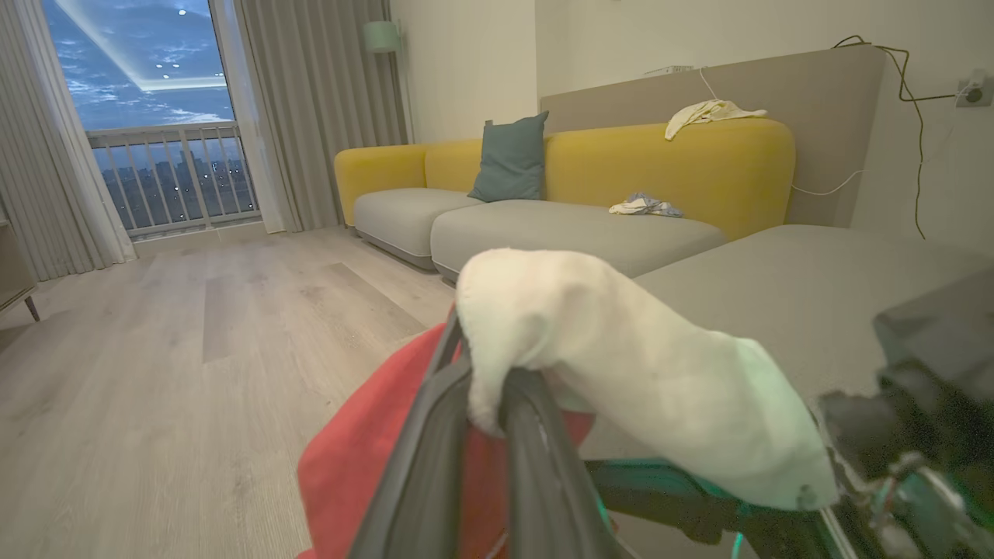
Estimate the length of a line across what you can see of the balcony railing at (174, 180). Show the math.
Real span ≈ 85.2 cm
Edges: (167, 126), (181, 229)
Span in the image = √((181 − 167)² + (229 − 126)²) = 104 px
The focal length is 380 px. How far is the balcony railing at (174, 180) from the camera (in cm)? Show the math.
Distance from the camera = focal length × real span / span in the image = 380 × 85.2 / 104 = 311.3 cm
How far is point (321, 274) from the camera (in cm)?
220.1
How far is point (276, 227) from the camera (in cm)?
353.7
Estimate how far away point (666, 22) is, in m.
1.888
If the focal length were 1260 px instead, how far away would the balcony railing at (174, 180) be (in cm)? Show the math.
Distance from the camera = focal length × real span / span in the image = 1260 × 85.2 / 104 = 1032.2 cm
